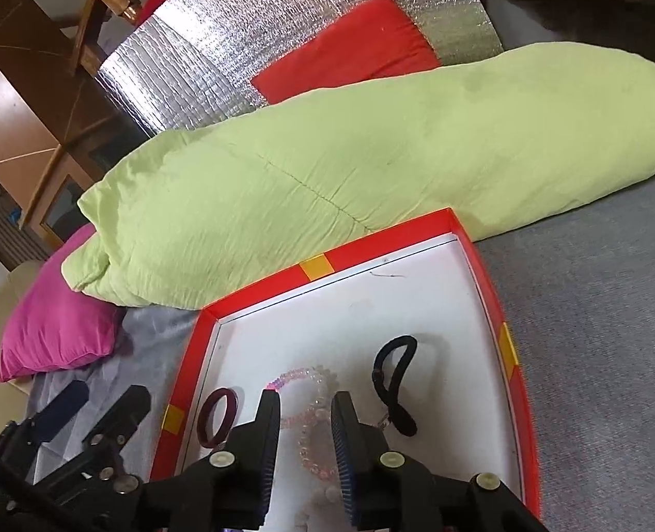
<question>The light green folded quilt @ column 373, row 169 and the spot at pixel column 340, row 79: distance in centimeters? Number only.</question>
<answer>51.9</answer>
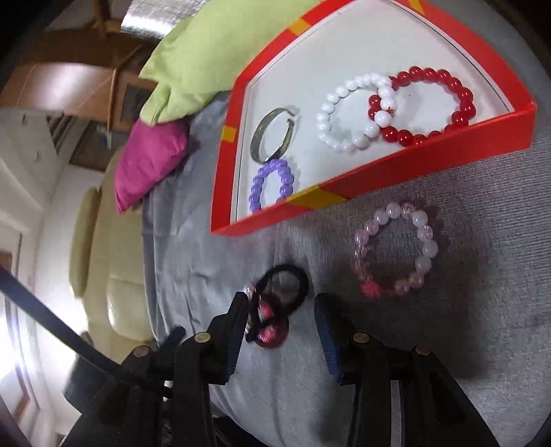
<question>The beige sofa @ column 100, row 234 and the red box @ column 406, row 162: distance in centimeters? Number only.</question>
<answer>100.2</answer>
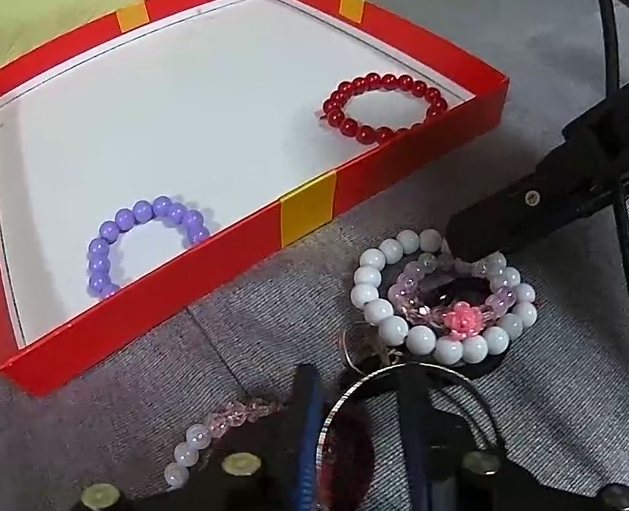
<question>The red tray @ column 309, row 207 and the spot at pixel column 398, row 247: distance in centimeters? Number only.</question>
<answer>3.8</answer>
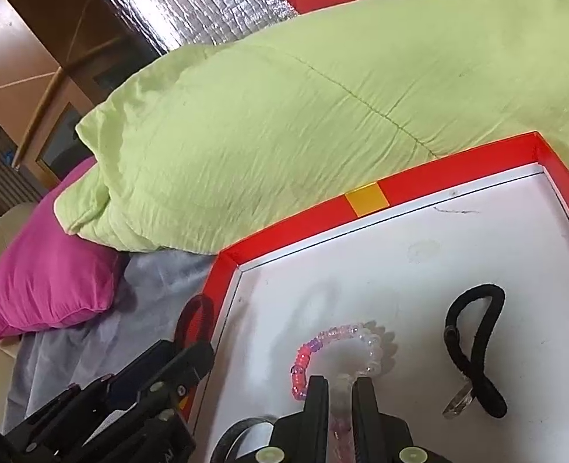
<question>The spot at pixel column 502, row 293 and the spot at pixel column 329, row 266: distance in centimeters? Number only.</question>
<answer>12.9</answer>
